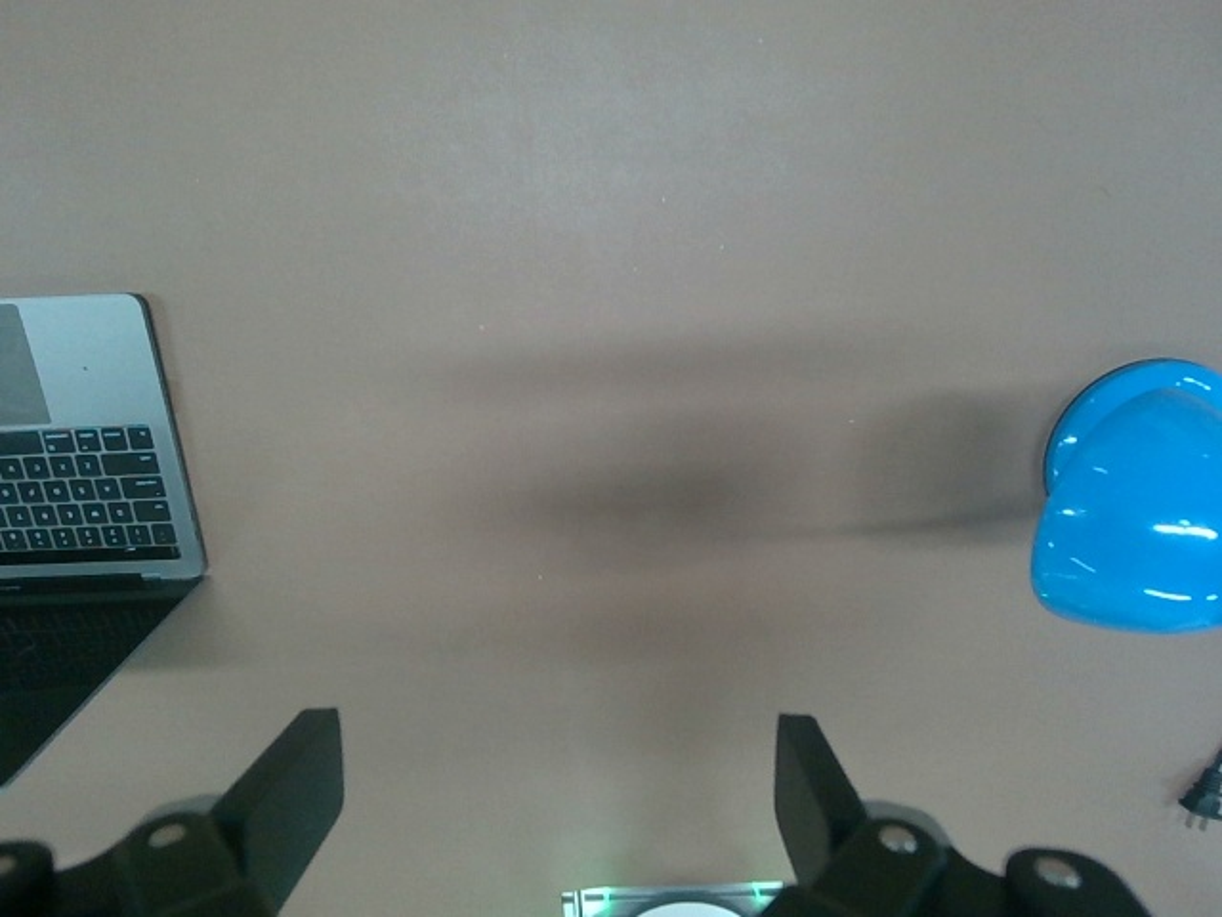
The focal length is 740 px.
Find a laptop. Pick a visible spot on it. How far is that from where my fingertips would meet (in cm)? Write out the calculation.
Where the fingertips would meet: at (567, 730), depth ≈ 16.4 cm
Laptop: at (100, 530), depth ≈ 54.4 cm
Ahead = object depth − fingertip depth = 54.4 − 16.4 = 38.0 cm
Right of the fingertips ≈ -37.2 cm
Down from the fingertips ≈ -0.9 cm
Total distance = √(ahead² + right² + down²) = √(38.0² + (-37.2)² + (-0.9)²) = 53.2 cm
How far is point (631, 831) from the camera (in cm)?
63.2
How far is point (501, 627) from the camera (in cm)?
57.2
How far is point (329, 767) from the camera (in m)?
0.14
